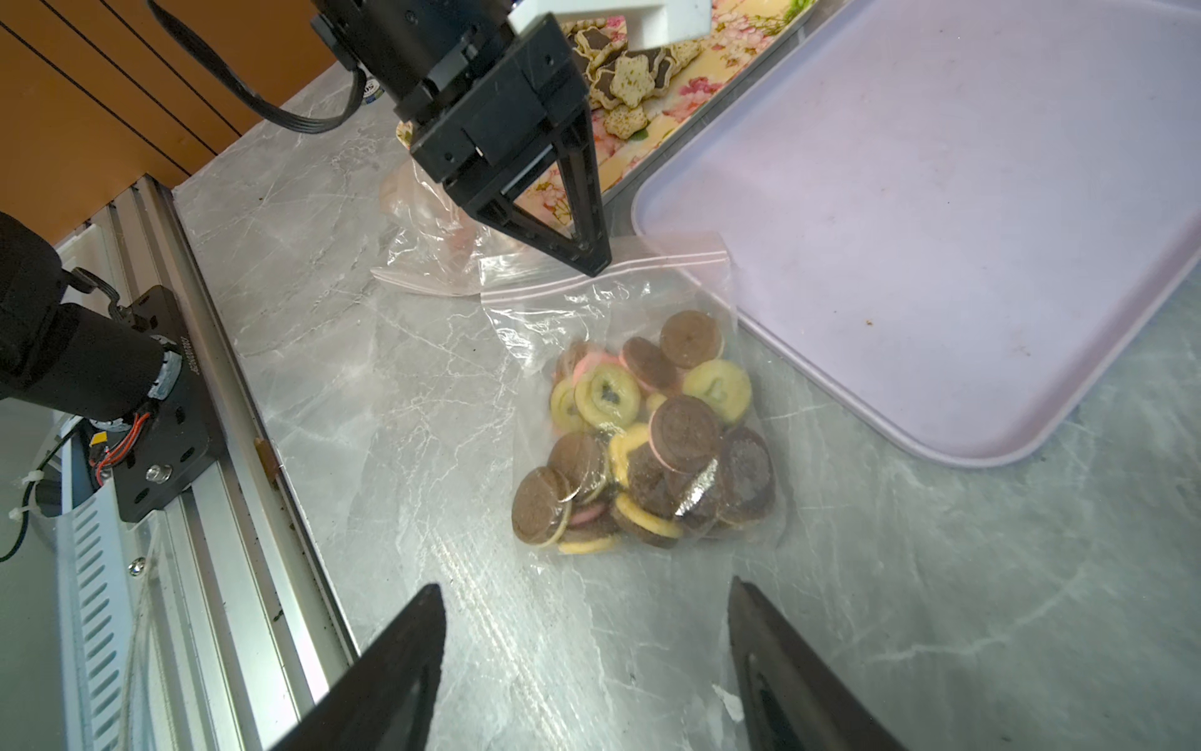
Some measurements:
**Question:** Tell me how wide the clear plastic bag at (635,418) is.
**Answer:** 126mm

